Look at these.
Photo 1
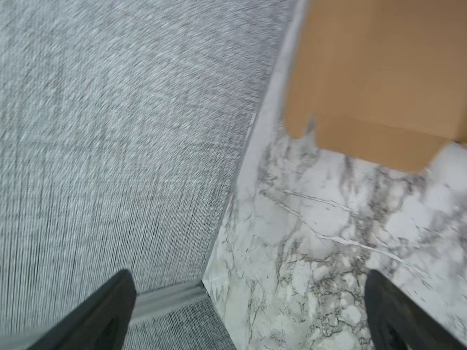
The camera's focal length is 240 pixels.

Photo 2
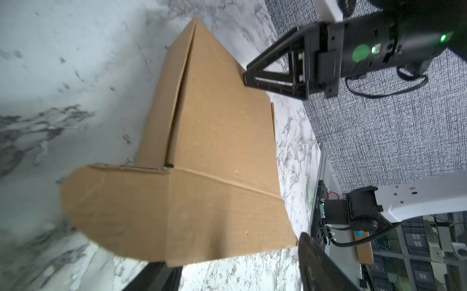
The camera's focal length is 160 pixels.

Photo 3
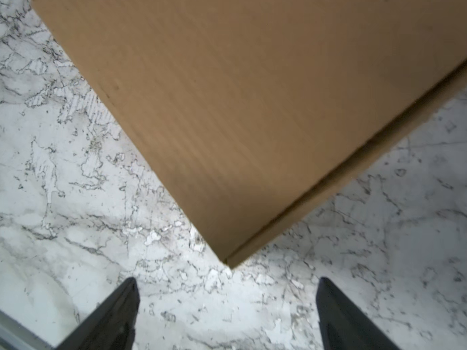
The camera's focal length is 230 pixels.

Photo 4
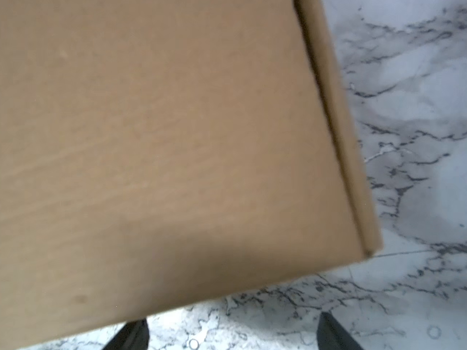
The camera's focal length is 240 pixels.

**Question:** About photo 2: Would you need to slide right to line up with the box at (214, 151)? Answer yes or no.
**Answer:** No

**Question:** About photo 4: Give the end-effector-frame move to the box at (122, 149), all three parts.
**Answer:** That's 3.3 centimetres to the left, 6.6 centimetres up and 0.5 centimetres forward.

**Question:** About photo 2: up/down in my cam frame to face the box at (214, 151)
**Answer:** I'd say up.

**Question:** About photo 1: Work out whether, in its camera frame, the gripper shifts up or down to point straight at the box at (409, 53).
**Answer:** Up in the wrist-cam view.

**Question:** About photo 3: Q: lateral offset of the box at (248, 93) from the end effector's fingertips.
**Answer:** Close to 0.6 centimetres to the right.

